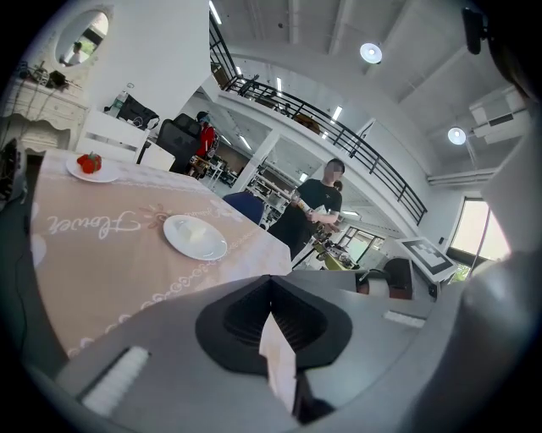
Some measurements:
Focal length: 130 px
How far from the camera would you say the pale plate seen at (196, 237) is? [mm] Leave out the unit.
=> 256
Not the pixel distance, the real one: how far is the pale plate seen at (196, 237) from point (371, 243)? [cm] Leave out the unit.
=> 555.8
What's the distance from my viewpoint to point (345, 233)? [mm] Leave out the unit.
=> 4746
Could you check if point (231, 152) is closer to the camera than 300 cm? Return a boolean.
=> false
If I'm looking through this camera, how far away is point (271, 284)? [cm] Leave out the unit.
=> 9.6
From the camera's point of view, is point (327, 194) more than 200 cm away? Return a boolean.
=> false
